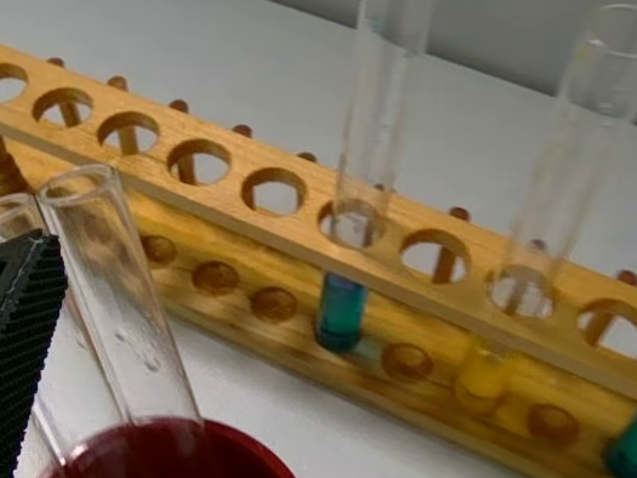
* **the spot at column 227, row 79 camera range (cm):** 44.1
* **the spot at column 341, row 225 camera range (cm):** 25.5
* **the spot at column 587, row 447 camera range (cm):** 29.6
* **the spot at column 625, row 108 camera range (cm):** 17.5
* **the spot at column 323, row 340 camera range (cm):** 31.7
